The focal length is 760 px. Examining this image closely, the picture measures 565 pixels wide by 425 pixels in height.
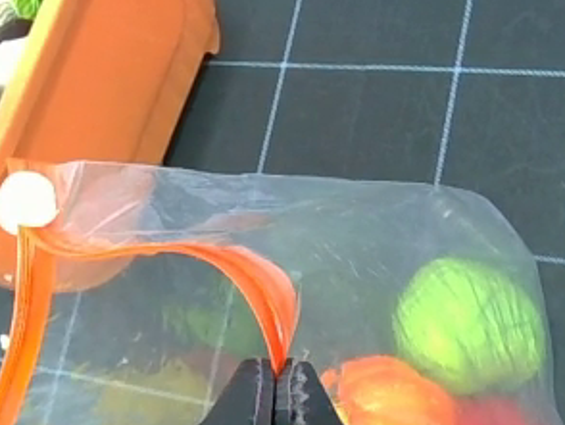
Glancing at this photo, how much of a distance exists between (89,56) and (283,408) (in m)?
0.284

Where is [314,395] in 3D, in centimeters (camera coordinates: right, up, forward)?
(0.5, -3.0, 12.1)

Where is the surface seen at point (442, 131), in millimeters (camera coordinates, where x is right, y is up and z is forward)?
(93, 46, 440)

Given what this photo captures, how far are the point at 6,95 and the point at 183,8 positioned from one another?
0.139 m

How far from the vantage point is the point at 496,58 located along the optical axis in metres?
0.445

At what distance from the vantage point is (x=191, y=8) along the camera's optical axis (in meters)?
0.441

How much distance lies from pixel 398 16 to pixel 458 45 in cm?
4.4

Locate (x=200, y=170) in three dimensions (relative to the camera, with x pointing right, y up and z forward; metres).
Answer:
(-0.052, 0.026, 0.483)

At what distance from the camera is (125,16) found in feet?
1.259

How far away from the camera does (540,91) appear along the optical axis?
430 mm

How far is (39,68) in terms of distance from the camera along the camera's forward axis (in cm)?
33.2

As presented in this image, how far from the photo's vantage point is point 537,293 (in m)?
0.389

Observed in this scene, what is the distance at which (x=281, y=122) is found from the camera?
0.476 metres

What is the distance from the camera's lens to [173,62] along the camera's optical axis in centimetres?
44.5

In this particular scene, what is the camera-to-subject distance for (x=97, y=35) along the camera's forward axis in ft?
1.200

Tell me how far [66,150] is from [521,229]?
0.784ft
